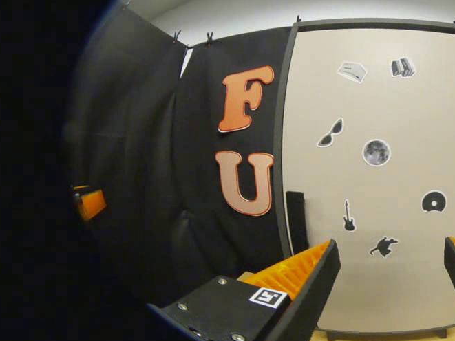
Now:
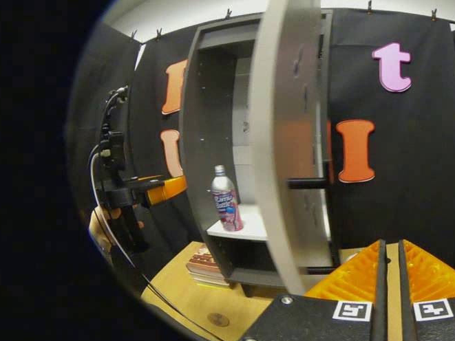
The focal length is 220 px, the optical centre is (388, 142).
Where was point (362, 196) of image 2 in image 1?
hidden
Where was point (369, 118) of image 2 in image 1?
out of view
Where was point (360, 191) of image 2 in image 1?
hidden
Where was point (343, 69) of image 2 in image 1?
hidden
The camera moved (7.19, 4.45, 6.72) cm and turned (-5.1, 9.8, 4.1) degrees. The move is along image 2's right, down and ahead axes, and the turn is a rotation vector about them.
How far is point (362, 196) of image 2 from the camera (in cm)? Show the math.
Same point in image 1: hidden, so can't triangulate
Estimated depth ~ 91.8 cm
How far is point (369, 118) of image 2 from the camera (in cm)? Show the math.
Same point in image 1: out of view, so can't triangulate
Estimated depth ~ 91.4 cm
